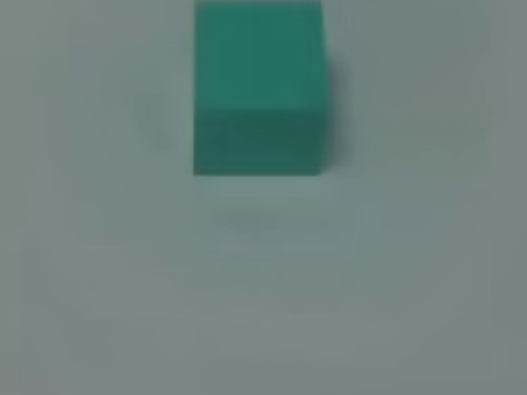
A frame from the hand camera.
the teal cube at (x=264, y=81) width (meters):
0.040
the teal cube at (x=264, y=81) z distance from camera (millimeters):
387
